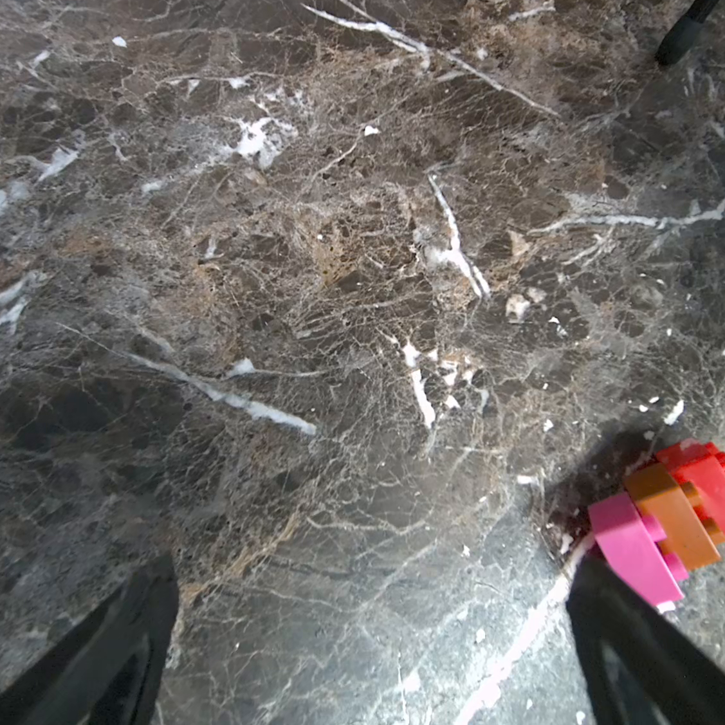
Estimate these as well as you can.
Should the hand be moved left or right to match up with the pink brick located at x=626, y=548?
Right

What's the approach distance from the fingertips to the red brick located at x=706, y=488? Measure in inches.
3.2 in

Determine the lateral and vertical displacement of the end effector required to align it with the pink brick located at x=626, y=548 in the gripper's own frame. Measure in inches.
4.3 in right, then 2.7 in down

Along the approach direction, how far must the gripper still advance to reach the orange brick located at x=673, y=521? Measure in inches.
2.7 in

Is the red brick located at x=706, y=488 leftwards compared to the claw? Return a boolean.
False

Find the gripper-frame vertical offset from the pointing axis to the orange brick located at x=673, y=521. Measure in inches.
2.5 in down

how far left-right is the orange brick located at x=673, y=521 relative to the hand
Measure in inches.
5.2 in right

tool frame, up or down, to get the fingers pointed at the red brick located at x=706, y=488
Down

